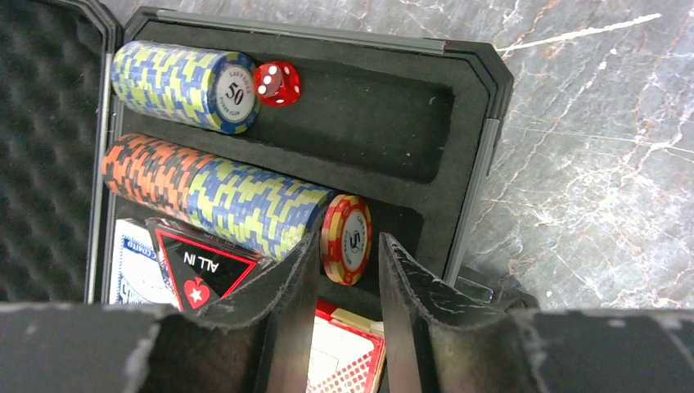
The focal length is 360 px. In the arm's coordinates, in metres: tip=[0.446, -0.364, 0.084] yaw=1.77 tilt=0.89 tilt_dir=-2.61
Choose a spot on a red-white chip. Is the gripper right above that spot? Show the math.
Red-white chip: pixel (347, 238)
Where the gripper would land: (347, 241)
Offset right in the image ≈ 0.000 m
Offset up in the image ≈ 0.002 m
Image right, in the arm's axes = (cos(yaw), sin(yaw)) = (cos(1.77), sin(1.77)) = (-0.198, 0.980)
Image up, in the arm's axes = (-sin(yaw), cos(yaw)) = (-0.980, -0.198)
Move = offset right · image right + offset up · image up = 0.000 · (-0.198, 0.980) + 0.002 · (-0.980, -0.198) = (-0.002, 0.000) m
Goal = tip + move = (0.446, -0.364) + (-0.002, 0.000) = (0.444, -0.364) m
Distance to move = √((-0.002)² + 0.000²) = 0.002 m
Lined up (within 0.02 m)? 0.002 < 0.02, so yes
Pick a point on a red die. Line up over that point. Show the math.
Red die: pixel (277, 83)
Where the gripper would land: (347, 241)
Offset right in the image ≈ -0.042 m
Offset up in the image ≈ 0.074 m
Image right, in the arm's axes = (cos(yaw), sin(yaw)) = (cos(1.77), sin(1.77)) = (-0.198, 0.980)
Image up, in the arm's axes = (-sin(yaw), cos(yaw)) = (-0.980, -0.198)
Move = offset right · image right + offset up · image up = -0.042 · (-0.198, 0.980) + 0.074 · (-0.980, -0.198) = (-0.064, -0.056) m
Goal = tip + move = (0.446, -0.364) + (-0.064, -0.056) = (0.382, -0.420) m
Distance to move = √((-0.064)² + (-0.056)²) = 0.085 m
Already lined up (within 0.02 m)? 0.085 ≥ 0.02, so no
